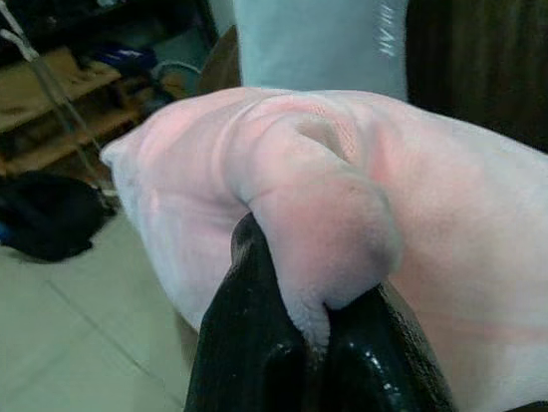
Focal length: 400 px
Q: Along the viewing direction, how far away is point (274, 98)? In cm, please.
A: 11.0
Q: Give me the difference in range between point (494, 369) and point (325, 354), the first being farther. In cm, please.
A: 5.4
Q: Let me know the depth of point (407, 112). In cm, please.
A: 13.3
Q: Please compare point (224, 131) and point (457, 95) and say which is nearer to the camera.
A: point (224, 131)
